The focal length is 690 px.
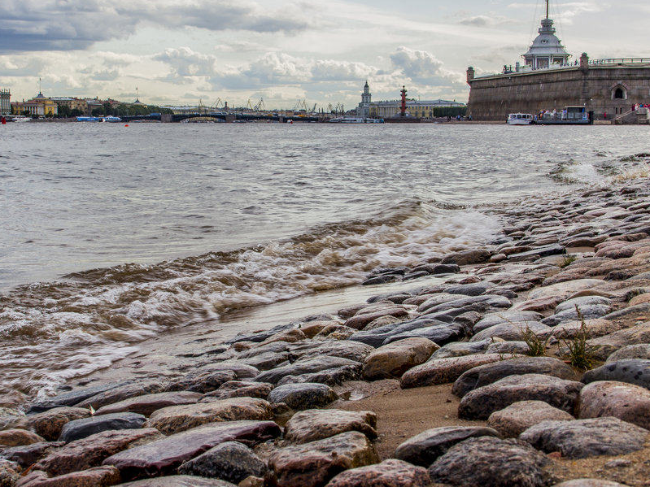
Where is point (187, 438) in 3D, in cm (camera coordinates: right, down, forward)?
(-55, 78, 272)

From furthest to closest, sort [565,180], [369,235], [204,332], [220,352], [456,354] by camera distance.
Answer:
1. [565,180]
2. [369,235]
3. [204,332]
4. [220,352]
5. [456,354]

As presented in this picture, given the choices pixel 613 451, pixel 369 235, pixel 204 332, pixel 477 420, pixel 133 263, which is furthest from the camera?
pixel 369 235

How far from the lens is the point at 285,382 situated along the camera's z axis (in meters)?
3.70

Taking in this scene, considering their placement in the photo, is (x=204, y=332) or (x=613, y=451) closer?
(x=613, y=451)

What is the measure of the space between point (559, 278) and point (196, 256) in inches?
185

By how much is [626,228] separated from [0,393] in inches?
283

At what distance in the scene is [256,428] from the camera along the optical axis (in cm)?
281

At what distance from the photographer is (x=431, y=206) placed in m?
14.6

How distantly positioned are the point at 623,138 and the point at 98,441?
42.3 m

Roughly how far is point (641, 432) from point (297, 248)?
7.53 meters

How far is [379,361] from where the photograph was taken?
12.3ft

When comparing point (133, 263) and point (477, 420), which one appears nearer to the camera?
point (477, 420)

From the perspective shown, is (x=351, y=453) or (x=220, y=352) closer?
(x=351, y=453)

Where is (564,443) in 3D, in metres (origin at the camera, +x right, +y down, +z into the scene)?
(0.75, 0.63, 2.18)

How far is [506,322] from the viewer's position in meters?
4.06

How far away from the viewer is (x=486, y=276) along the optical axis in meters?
6.81

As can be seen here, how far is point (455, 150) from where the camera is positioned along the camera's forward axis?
3862cm

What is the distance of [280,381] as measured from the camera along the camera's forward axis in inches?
148

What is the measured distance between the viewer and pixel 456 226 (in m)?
12.2

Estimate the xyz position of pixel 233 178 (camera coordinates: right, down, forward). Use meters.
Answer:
(-2.95, -2.08, 21.96)

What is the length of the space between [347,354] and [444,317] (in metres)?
0.91

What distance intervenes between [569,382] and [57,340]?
4.27 m
